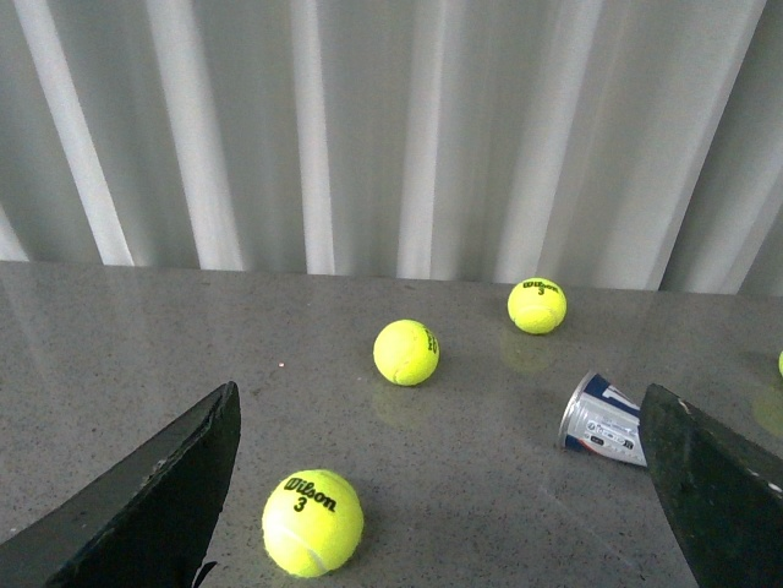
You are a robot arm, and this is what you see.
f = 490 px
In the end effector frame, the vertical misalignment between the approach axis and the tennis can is 0.208 m down.
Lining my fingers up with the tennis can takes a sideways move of 0.161 m to the right.
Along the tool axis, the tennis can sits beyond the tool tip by 0.212 m.
